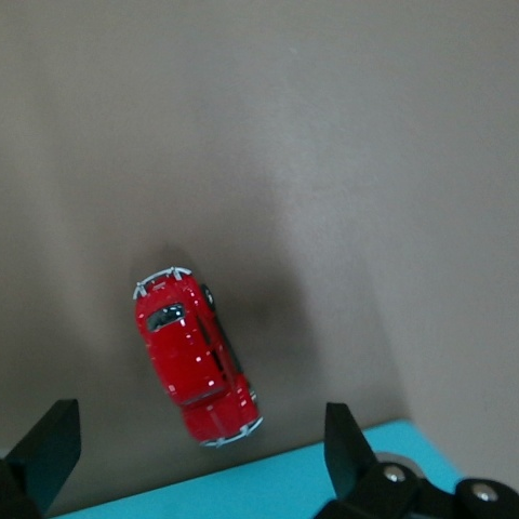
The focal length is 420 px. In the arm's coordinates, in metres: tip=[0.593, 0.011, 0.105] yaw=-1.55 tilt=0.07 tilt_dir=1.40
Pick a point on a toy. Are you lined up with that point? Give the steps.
Toy: at (199, 370)
Where the gripper would land: (225, 345)
Offset right in the picture ≈ -0.014 m
Offset up in the picture ≈ -0.009 m
Picture right, in the arm's axes = (cos(yaw), sin(yaw)) = (cos(-1.55), sin(-1.55)) = (0.021, -1.000)
Picture up, in the arm's axes = (-sin(yaw), cos(yaw)) = (1.000, 0.021)
Move = offset right × picture right + offset up × picture up = -0.014 × (0.021, -1.000) + (-0.009) × (1.000, 0.021) = (-0.009, 0.014) m
New position = tip + move = (0.593, 0.011) + (-0.009, 0.014) = (0.584, 0.025) m
Distance to move = √((-0.009)² + 0.014²) = 0.017 m
Lined up (within 0.02 m)? 0.017 < 0.02, so yes
